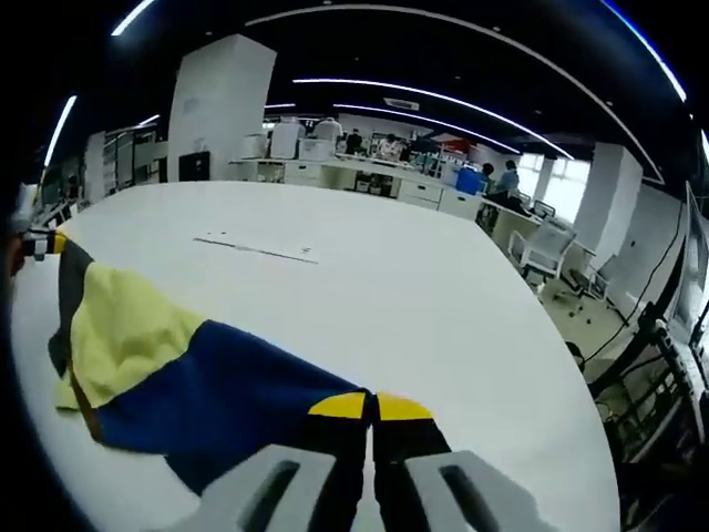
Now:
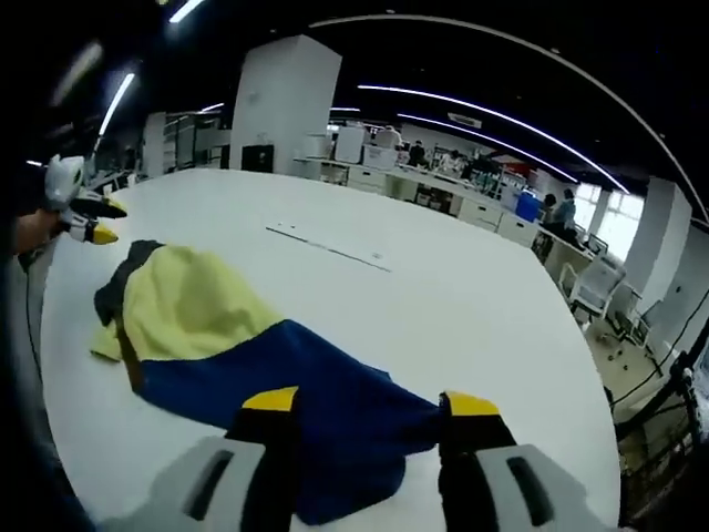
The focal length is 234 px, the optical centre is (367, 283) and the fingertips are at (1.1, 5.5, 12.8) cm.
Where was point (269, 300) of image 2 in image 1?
[191, 312]
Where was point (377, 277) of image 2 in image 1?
[310, 272]
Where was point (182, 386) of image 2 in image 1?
[128, 422]
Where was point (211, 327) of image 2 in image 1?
[141, 353]
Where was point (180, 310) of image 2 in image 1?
[110, 339]
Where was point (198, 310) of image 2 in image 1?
[127, 338]
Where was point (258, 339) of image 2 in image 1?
[185, 358]
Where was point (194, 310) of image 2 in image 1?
[121, 336]
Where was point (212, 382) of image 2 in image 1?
[150, 411]
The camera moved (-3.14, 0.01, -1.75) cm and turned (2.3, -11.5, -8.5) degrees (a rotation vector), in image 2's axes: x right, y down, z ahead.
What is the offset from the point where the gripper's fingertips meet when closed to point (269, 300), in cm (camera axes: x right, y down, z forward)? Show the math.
Match in image 1: (191, 312)
Lens distortion: too large to triangulate
Depth ≈ 27.1 cm
Right of the camera ≈ -12.0 cm
Down from the camera ≈ 2.1 cm
From the fingertips = (right, down, depth) - fingertips = (-12.0, 2.1, 27.1) - (1.1, 5.5, 12.8) = (-13.1, -3.4, 14.3) cm
Would the fingertips close on that exact spot? no
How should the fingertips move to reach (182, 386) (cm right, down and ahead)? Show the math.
Match in image 1: (128, 422)
Lens distortion: too large to triangulate
Depth ≈ 14.4 cm
Right of the camera ≈ -16.4 cm
Down from the camera ≈ 9.1 cm
From the fingertips = (right, down, depth) - fingertips = (-16.4, 9.1, 14.4) - (1.1, 5.5, 12.8) = (-17.5, 3.6, 1.6) cm
Would the fingertips close on that exact spot? no
